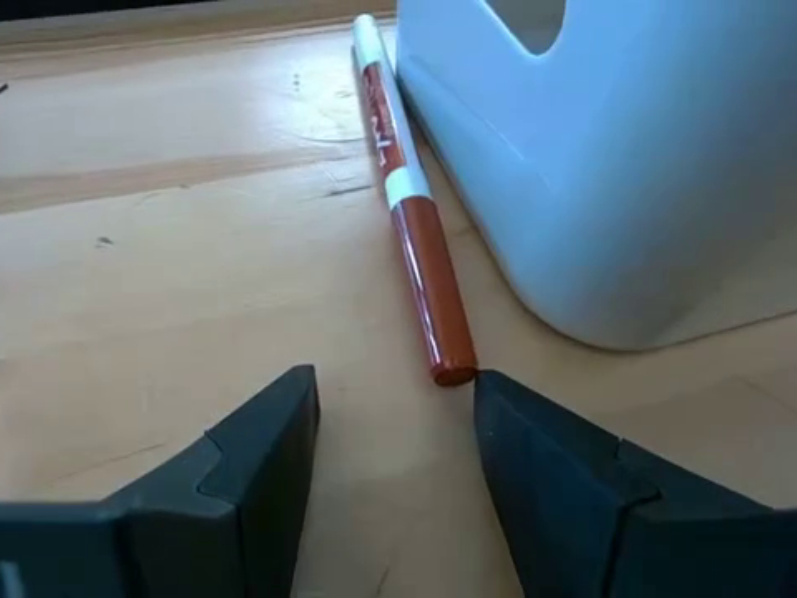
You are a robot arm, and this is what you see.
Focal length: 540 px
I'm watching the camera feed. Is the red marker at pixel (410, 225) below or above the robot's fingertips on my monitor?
above
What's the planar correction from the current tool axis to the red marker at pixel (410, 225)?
right: 0.3 cm and up: 3.0 cm
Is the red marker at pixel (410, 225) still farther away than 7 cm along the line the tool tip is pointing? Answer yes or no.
no
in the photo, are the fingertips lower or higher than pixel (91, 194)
lower
